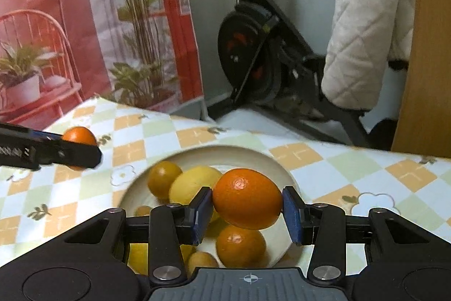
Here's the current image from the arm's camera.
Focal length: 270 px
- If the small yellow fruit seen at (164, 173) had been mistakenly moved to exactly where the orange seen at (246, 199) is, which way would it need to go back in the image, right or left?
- Left.
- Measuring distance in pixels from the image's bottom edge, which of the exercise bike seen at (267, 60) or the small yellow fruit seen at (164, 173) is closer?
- The small yellow fruit.
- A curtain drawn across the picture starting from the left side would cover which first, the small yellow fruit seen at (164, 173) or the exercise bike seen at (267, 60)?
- The small yellow fruit.
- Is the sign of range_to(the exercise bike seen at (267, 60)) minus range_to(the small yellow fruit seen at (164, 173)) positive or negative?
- Positive.
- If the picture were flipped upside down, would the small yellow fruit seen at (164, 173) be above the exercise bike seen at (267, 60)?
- Yes.
